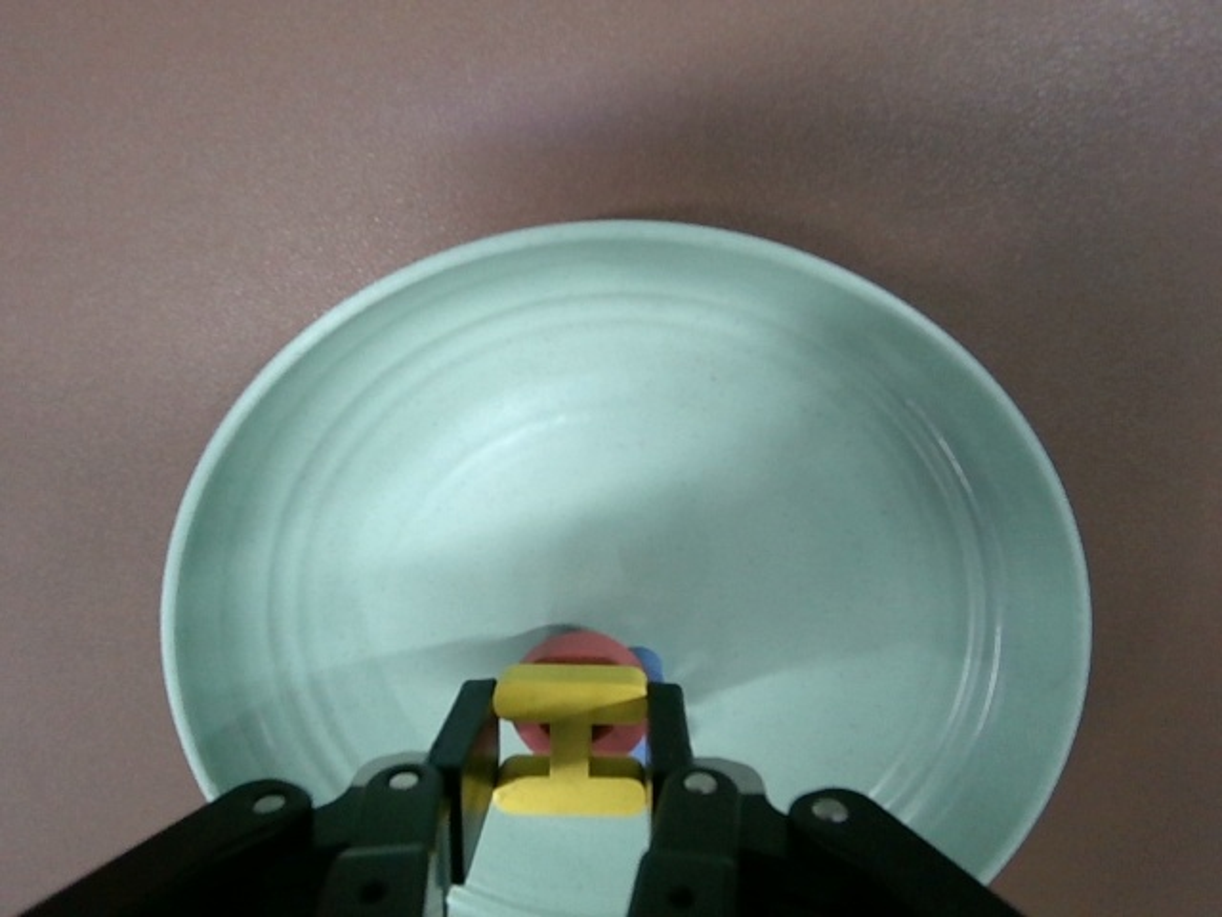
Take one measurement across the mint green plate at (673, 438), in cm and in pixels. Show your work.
Real size: about 18.1 cm
Edges: (191, 481), (1085, 578)
Apparent size = sqrt((1085 - 191)^2 + (578 - 481)^2) = 899 px
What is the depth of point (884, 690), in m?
0.183
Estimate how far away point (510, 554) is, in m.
0.177
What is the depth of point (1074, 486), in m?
0.173
